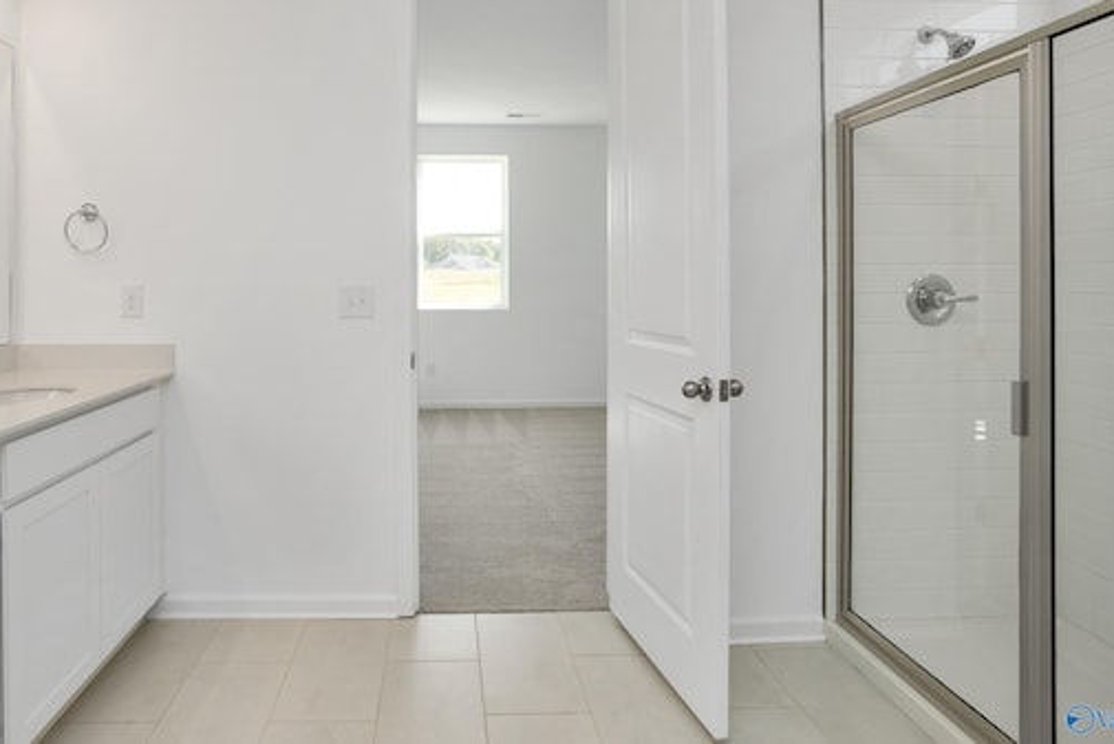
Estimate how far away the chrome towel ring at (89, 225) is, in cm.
258.0
